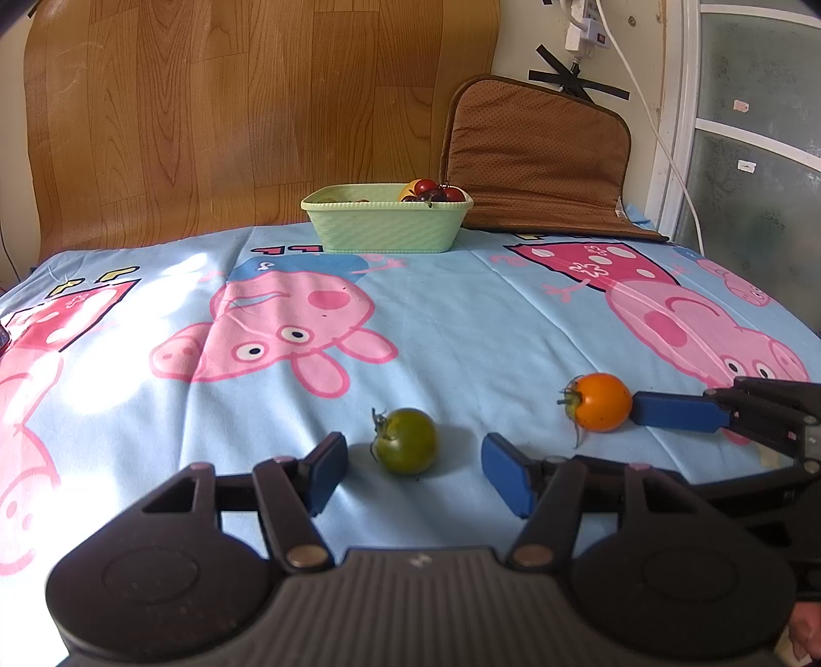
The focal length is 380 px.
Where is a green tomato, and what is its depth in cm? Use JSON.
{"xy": [406, 445], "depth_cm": 14.5}
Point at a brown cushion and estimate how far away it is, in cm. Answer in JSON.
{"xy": [540, 158], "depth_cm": 55.2}
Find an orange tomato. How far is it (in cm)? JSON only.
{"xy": [597, 401], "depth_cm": 16.9}
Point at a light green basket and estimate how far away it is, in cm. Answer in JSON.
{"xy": [383, 223], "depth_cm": 34.6}
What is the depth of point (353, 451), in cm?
16.2
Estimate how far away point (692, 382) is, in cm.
21.6
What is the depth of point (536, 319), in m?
0.266
